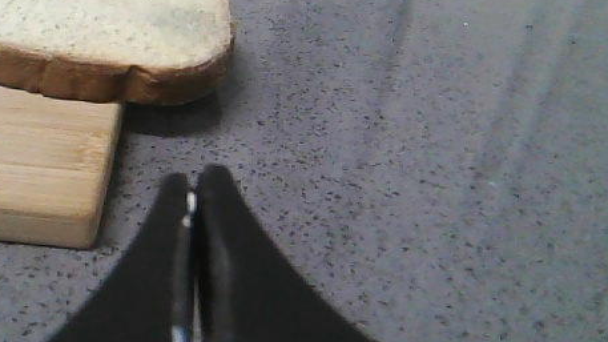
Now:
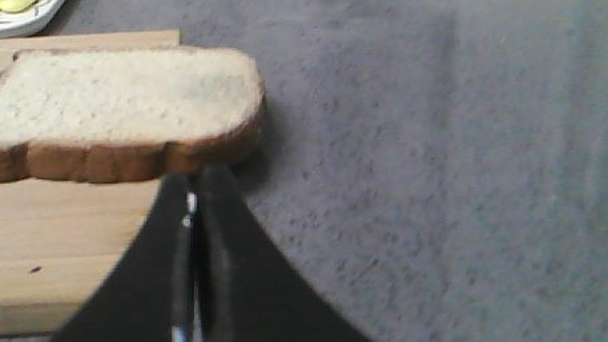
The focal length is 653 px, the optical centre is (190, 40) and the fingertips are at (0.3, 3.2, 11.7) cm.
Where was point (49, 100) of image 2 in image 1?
[12, 4]
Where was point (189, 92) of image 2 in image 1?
[159, 20]
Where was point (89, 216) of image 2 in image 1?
[40, 127]
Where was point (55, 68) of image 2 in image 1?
out of view
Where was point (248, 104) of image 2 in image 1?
[217, 42]
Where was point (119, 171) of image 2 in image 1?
[76, 87]
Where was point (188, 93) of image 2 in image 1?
[157, 21]
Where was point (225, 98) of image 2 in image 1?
[195, 32]
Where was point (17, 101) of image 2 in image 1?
out of view
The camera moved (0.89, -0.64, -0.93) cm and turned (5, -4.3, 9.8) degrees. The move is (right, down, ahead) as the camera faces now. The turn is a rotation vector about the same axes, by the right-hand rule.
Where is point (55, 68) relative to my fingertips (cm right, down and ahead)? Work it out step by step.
Same point in image 1: out of view, so can't triangulate
Estimated depth ~ 34.7 cm
Right of the camera = (x - centre x) * depth / focal length = (55 - 190) * 34.7 / 653 = -7.2 cm
Down from the camera = (y - centre y) * depth / focal length = (68 - 40) * 34.7 / 653 = 1.5 cm
Offset = (right, down, depth) - fingertips = (-7.2, 1.5, 34.7) - (0.3, 3.2, 11.7) = (-7.5, -1.7, 23.0) cm
Would the fingertips close on that exact spot? no
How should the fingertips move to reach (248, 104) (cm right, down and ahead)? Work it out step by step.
Same point in image 1: (217, 42)
Lens distortion: small
Without the rotation = (217, 42) rotated by (-5, 4.3, -9.8) degrees = (271, 90)
Shift in x = 271 - 248 = 23 px
Pixels from centre = 271 - 190 = 81 px
Depth = (focal length * move right - pixels from centre * move ahead) / shift = (653 * 0.89 - 81 * (-0.93)) / 23 = (581.17 - (-75.33)) / 23 = 656.5 / 23 = 28.5 cm
Right of the camera = (x - centre x) * depth / focal length = (248 - 190) * 28.5 / 653 = 2.5 cm
Down from the camera = (y - centre y) * depth / focal length = (104 - 40) * 28.5 / 653 = 2.8 cm
Offset = (right, down, depth) - fingertips = (2.5, 2.8, 28.5) - (0.3, 3.2, 11.7) = (2.2, -0.4, 16.8) cm
Would the fingertips close on that exact spot? no
